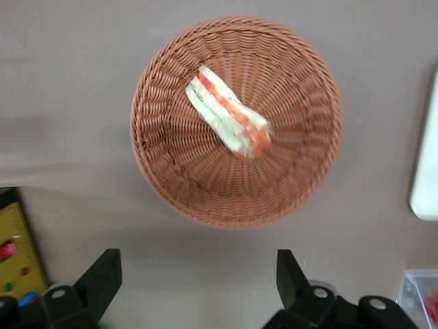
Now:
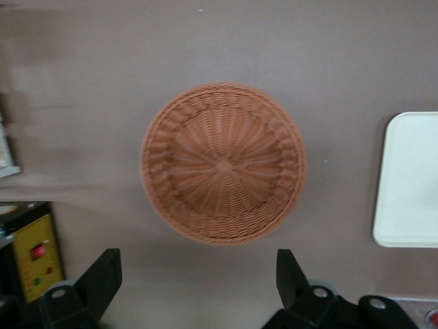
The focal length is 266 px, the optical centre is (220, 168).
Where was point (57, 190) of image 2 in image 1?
[25, 172]
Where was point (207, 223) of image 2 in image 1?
[218, 203]
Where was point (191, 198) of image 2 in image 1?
[197, 173]
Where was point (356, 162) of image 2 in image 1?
[395, 120]
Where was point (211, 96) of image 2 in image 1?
[219, 37]
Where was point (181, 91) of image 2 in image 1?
[177, 35]
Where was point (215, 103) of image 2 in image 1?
[224, 49]
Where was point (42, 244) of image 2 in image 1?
[11, 240]
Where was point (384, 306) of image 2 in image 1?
on the gripper
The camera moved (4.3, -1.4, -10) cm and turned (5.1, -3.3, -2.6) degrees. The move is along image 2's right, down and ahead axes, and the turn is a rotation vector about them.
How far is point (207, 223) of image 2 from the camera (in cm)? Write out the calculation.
In image 1: (218, 203)
Lens distortion: small
With the camera's turn undone = (218, 203) rotated by (-5.1, 3.3, 2.6) degrees = (231, 228)
Disparity in x = 231 - 207 = 24 px
Pixels from centre = 231 - 220 = 11 px
Depth = (focal length * move right - pixels from centre * move ahead) / disparity = (266 * 4.3 - 11 * (-10)) / 24 = (1143.8 - (-110)) / 24 = 1253.8 / 24 = 52.2 cm
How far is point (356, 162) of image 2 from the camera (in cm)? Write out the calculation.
In image 1: (395, 120)
Lens distortion: small
With the camera's turn undone = (395, 120) rotated by (-5.1, 3.3, 2.6) degrees = (417, 151)
Disparity in x = 417 - 356 = 61 px
Pixels from centre = 417 - 220 = 197 px
Depth = (focal length * move right - pixels from centre * move ahead) / disparity = (266 * 4.3 - 197 * (-10)) / 61 = (1143.8 - (-1970)) / 61 = 3113.8 / 61 = 51.0 cm
